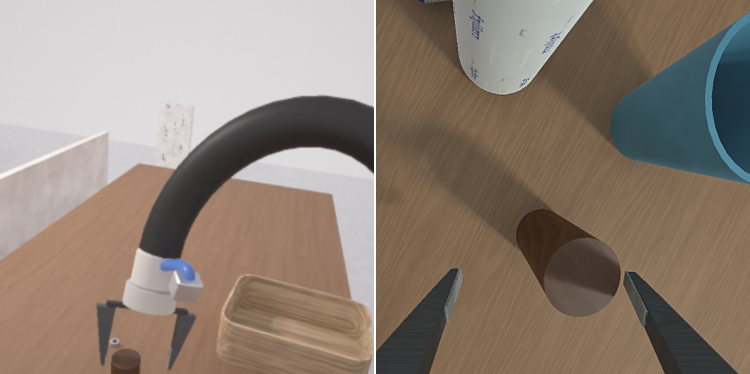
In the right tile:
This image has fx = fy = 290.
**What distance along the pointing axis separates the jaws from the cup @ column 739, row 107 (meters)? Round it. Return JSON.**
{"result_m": 0.05}

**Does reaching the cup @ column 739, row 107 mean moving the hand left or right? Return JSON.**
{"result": "right"}

